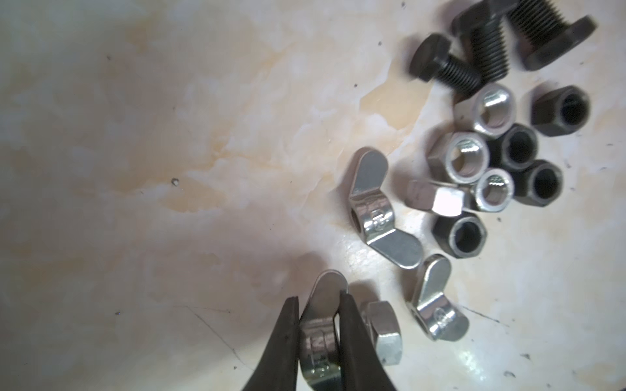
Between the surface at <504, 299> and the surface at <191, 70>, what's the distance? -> That's roughly 20.4 cm.
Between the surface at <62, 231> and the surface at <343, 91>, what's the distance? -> That's roughly 14.7 cm.
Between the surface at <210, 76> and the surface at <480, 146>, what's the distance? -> That's roughly 13.4 cm.
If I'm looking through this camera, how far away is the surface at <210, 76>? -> The depth is 10.3 cm.
